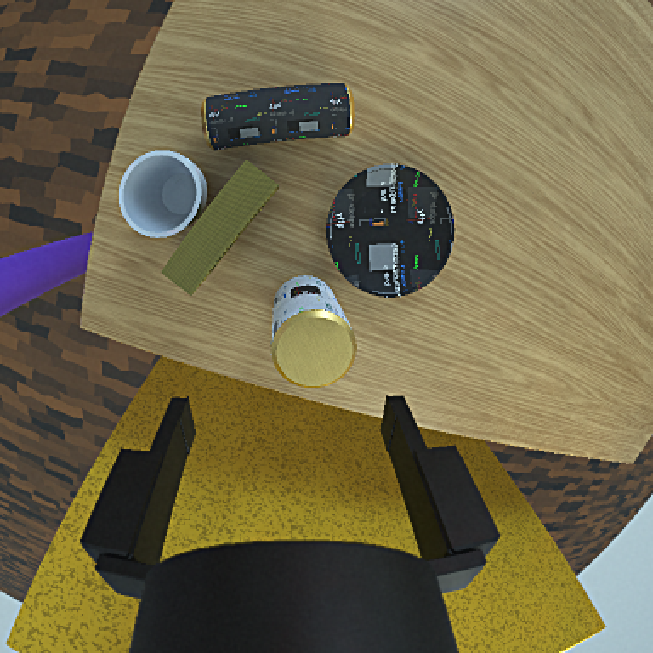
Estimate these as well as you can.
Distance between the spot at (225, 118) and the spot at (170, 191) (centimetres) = 10.2
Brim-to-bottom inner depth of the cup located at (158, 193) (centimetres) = 7.1
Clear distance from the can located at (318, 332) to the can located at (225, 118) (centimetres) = 13.7
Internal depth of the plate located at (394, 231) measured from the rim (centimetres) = 1.1
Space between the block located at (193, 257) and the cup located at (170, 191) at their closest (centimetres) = 0.6
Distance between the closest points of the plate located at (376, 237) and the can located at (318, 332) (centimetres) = 1.9
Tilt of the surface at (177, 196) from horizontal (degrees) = 0
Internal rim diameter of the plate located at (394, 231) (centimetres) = 13.3
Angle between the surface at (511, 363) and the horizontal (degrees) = 0
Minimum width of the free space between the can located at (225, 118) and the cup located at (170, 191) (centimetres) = 2.2
